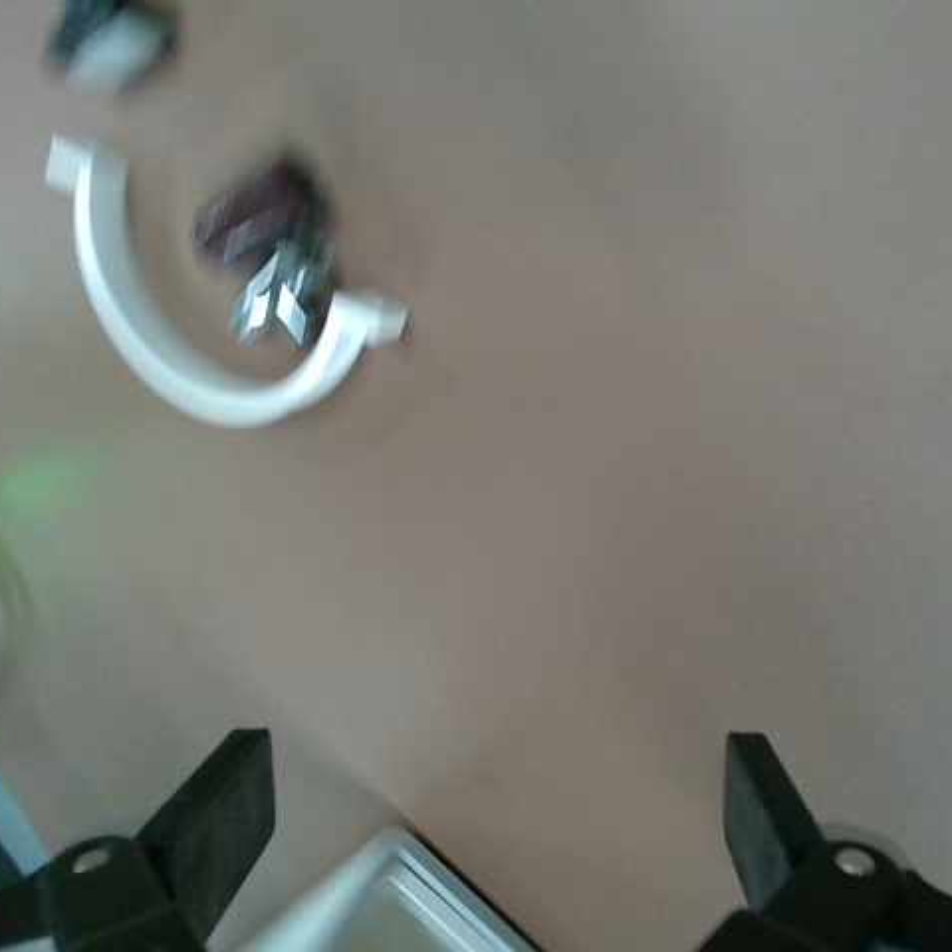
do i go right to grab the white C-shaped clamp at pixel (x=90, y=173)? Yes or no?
no
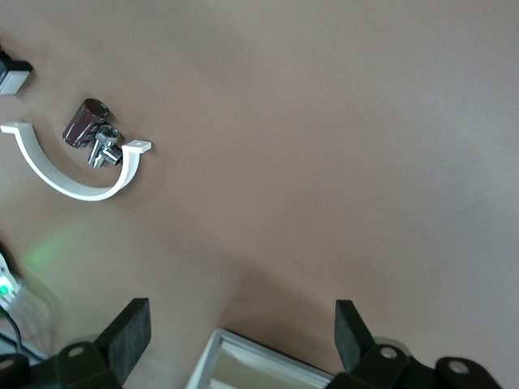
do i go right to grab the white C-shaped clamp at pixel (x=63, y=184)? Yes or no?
no
